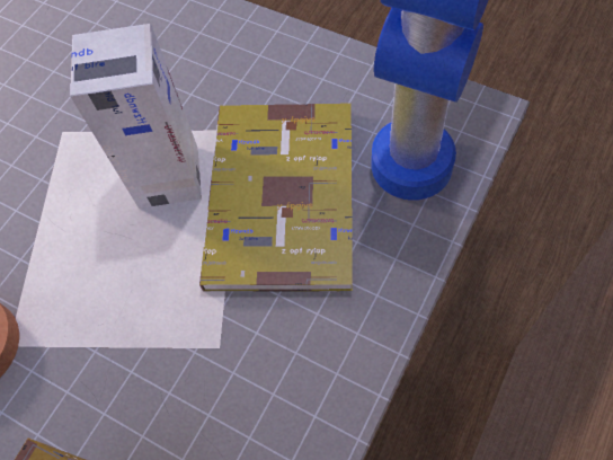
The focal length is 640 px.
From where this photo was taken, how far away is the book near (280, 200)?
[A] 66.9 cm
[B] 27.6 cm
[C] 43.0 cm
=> A
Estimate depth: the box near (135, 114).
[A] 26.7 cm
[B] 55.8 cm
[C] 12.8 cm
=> B
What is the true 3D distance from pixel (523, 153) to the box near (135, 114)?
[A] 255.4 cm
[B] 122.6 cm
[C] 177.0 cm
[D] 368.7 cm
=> B
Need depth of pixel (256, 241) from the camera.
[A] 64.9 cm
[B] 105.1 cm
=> A
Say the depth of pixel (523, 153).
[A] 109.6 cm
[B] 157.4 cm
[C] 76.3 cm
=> B
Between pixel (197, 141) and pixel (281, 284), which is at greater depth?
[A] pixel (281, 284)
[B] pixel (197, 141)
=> B
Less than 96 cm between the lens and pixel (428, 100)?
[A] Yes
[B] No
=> A
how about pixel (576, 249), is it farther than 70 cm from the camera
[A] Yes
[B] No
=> A
